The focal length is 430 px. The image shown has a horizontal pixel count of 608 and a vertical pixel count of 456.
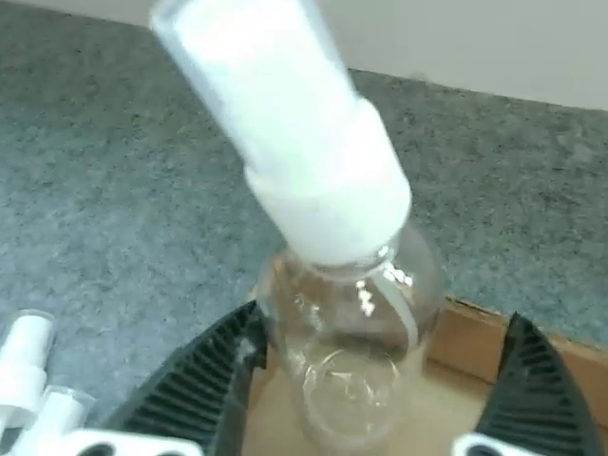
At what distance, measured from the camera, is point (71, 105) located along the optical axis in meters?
0.28

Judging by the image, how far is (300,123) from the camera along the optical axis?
52mm

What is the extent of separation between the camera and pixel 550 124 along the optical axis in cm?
23.0

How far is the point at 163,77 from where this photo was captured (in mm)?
289

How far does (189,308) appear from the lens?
0.18 metres

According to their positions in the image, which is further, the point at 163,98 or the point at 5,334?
the point at 163,98

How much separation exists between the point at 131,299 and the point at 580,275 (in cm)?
19.2

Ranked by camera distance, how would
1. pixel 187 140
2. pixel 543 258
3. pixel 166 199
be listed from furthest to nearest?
pixel 187 140 → pixel 166 199 → pixel 543 258

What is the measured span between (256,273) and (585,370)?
0.13m

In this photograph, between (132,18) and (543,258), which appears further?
(132,18)

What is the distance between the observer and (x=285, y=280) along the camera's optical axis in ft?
0.29

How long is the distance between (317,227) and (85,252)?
183 mm

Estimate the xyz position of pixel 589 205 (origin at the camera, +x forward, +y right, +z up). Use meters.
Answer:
(0.198, 0.126, 0.011)

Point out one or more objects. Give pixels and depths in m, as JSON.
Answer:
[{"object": "capped bottle", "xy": [352, 332], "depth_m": 0.085}]

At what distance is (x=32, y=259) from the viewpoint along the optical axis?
209 millimetres

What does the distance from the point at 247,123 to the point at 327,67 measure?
0.01 m

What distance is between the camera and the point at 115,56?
309 mm

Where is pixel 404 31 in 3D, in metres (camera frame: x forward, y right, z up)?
(0.246, 0.051, 0.113)
